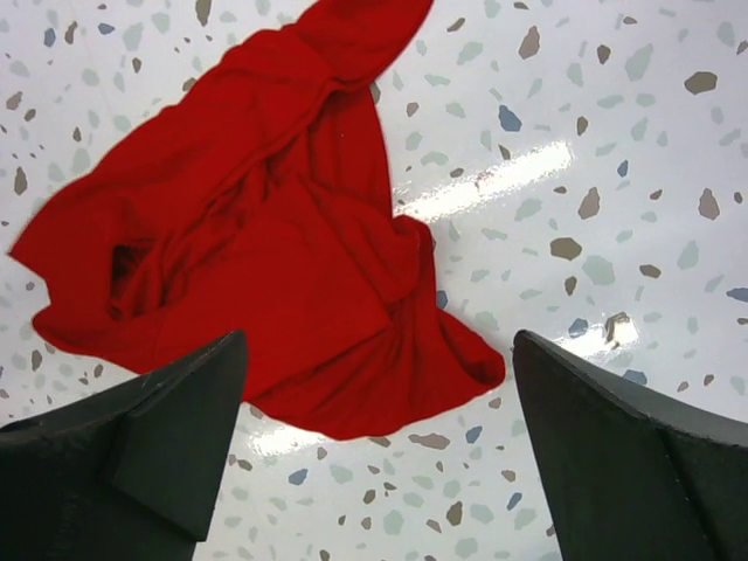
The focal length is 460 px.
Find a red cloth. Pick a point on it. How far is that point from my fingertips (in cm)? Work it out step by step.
Where the fingertips would meet: pixel (379, 343), depth ≈ 14.9 cm
Red cloth: pixel (240, 210), depth ≈ 35.1 cm
Forward = object depth − fingertip depth = 35.1 − 14.9 = 20.2 cm
Right of the fingertips ≈ -10.8 cm
Down from the fingertips ≈ -7.7 cm
Distance = √(forward² + right² + down²) = √(20.2² + (-10.8)² + (-7.7)²) = 24.2 cm
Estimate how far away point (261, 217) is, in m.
0.333
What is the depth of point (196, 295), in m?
0.339
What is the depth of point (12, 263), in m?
0.419
